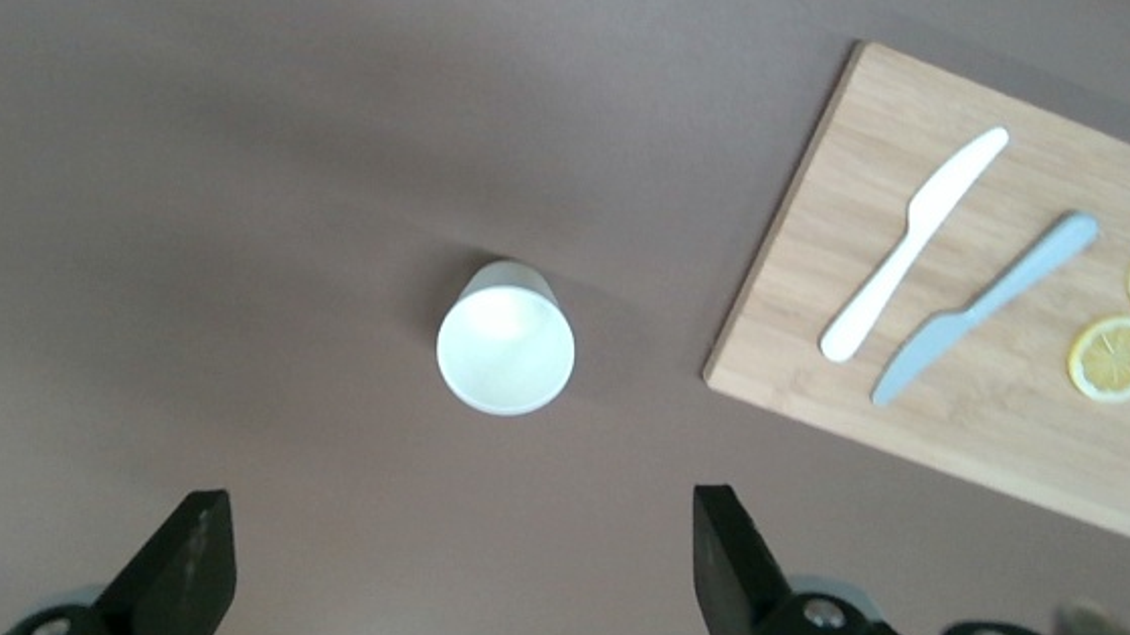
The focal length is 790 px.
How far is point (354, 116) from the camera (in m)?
0.49
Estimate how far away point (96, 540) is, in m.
0.56
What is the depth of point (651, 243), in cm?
50.5
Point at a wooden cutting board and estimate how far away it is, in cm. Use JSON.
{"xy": [997, 417], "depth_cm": 51.6}
